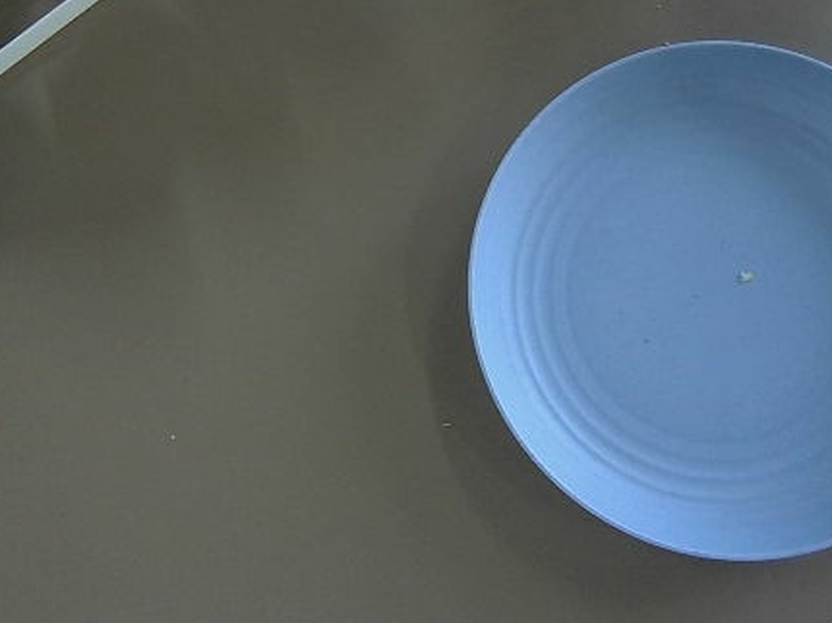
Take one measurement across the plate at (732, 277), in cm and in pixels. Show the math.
Actual size ≈ 22.6 cm
Opposite edges: (732, 43), (732, 558)
Size in pixels = 558 - 43 = 515 px
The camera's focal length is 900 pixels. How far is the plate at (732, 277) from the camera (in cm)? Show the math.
Depth = focal length · actual size / size in pixels = 900 · 22.6 / 515 = 39.5 cm
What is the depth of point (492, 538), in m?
0.40
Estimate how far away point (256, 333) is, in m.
0.42
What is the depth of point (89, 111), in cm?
43.9
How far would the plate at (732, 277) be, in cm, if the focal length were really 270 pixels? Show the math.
Depth = focal length · actual size / size in pixels = 270 · 22.6 / 515 = 11.8 cm
